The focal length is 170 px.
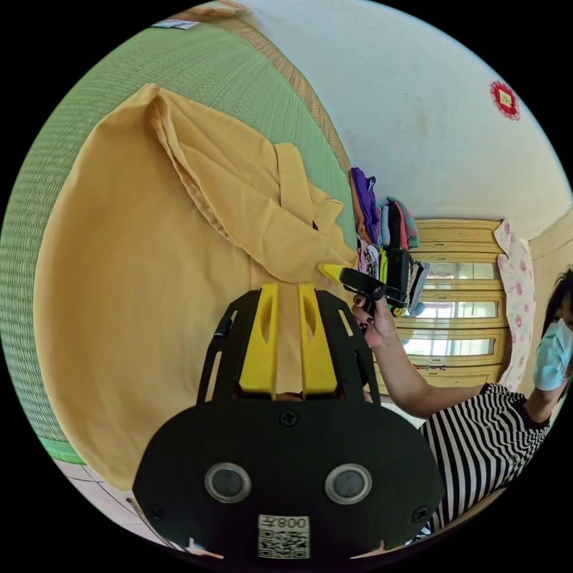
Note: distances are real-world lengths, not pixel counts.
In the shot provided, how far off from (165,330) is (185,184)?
0.447ft

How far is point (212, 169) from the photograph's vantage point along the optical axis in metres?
0.15

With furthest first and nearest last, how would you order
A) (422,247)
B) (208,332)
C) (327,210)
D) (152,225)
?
(422,247) > (327,210) > (208,332) > (152,225)

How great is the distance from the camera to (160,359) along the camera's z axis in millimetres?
115

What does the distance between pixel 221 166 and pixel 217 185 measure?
0.03 meters

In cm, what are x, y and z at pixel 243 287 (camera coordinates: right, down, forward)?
(-5.5, -0.6, 20.1)

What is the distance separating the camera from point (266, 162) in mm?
227

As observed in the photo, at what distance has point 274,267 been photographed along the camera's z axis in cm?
24.6

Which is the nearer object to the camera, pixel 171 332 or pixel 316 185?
pixel 171 332

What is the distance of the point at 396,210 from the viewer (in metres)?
1.35

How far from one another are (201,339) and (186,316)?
0.03m

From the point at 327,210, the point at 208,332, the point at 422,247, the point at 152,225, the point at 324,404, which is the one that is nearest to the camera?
the point at 324,404

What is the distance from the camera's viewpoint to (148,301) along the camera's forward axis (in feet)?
0.36

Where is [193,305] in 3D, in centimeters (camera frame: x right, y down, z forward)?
(-9.1, 1.3, 14.6)

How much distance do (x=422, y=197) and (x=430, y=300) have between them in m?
1.21

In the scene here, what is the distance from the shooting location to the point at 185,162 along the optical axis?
113 mm

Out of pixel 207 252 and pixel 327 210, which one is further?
pixel 327 210

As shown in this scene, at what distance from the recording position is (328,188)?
0.53 m

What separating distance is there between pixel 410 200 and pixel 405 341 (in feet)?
5.50

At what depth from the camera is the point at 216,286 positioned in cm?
16.9

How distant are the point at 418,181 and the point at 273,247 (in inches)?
68.13

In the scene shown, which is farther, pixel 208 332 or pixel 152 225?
pixel 208 332

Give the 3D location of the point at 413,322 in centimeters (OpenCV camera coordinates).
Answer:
(156.8, 37.4, 173.6)
